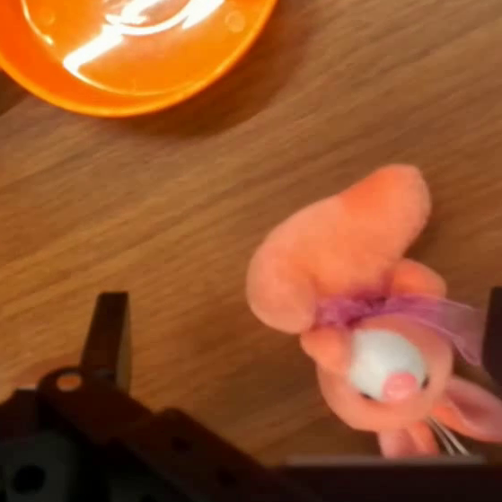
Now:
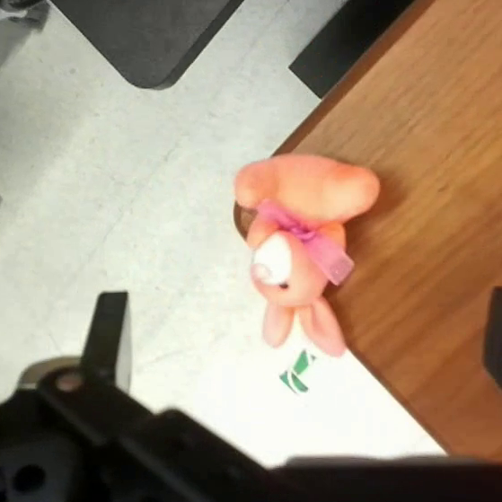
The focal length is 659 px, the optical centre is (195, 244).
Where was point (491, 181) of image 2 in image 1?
out of view
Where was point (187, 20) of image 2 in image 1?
out of view
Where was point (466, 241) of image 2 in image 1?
out of view
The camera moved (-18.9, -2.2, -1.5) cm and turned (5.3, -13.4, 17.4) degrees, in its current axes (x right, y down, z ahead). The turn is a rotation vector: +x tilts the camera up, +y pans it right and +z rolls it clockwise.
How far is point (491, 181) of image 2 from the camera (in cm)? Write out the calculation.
In image 1: out of view, so can't triangulate
Depth by eye ≈ 26.0 cm
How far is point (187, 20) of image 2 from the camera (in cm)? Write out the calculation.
In image 1: out of view, so can't triangulate
Depth by eye ≈ 34.3 cm
